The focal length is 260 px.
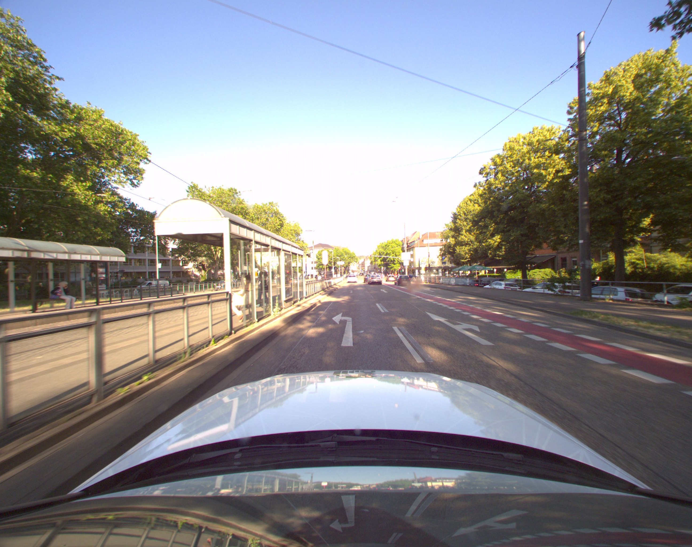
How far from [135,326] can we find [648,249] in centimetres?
4551

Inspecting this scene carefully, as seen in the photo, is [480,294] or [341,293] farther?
[341,293]

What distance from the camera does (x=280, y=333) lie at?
6.80m

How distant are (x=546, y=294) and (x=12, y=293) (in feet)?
85.5

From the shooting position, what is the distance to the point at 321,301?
14.8 metres

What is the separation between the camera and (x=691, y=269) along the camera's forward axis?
20179mm

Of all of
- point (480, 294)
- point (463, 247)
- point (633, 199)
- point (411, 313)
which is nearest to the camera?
point (411, 313)

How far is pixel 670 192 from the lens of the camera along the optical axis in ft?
53.4

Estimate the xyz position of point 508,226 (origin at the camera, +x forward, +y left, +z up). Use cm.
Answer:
(2758, -1684, 474)

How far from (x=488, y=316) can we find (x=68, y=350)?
10.8 m

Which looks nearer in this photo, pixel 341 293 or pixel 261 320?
pixel 261 320

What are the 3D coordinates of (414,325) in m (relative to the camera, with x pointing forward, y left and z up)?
(7.58, -1.86, -1.56)

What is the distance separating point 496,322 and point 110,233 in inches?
1412

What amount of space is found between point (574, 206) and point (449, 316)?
22930 millimetres

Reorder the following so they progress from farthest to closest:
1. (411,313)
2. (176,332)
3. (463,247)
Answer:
(463,247) > (411,313) > (176,332)

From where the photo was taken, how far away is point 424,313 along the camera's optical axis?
32.6 ft

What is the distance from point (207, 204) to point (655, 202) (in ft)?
81.9

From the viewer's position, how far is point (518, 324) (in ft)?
24.9

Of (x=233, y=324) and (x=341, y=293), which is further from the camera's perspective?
(x=341, y=293)

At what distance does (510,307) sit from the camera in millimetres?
11465

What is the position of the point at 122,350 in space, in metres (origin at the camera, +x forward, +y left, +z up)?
(4.54, 4.00, -1.36)

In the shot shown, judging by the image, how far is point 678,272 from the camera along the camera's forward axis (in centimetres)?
2054

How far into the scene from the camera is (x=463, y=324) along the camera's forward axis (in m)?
7.77
